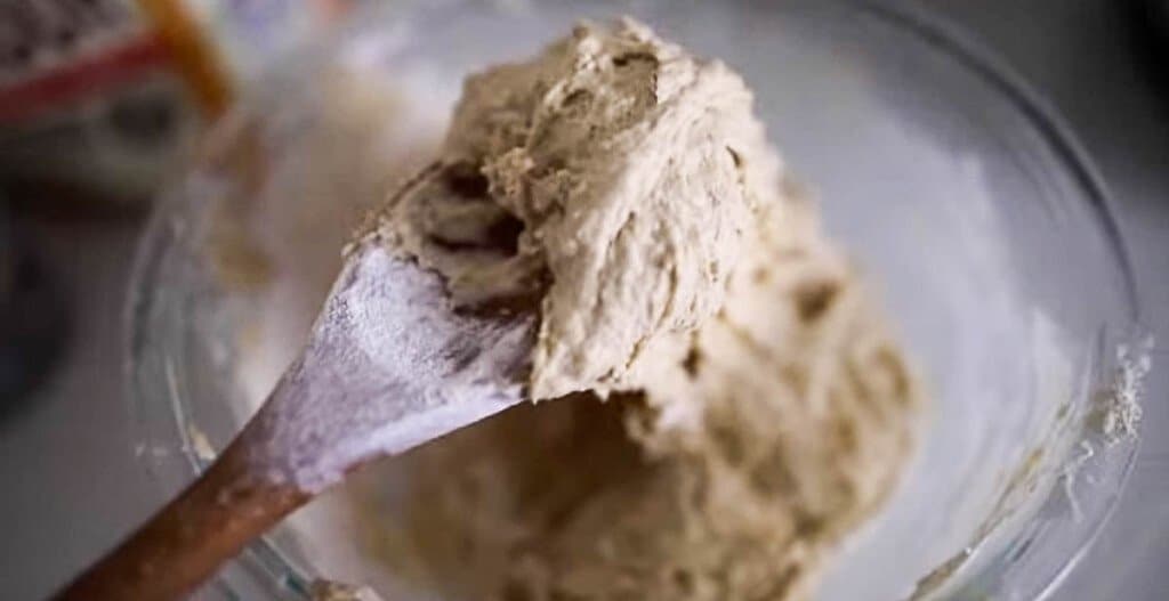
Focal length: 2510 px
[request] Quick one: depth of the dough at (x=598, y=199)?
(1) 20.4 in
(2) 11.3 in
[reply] (1) 20.4 in
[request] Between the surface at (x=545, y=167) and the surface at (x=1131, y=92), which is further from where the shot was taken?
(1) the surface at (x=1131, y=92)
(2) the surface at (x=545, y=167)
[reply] (1) the surface at (x=1131, y=92)
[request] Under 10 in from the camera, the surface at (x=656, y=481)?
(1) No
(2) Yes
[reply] (1) No
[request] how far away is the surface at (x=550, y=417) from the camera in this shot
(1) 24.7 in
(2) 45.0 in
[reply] (1) 24.7 in
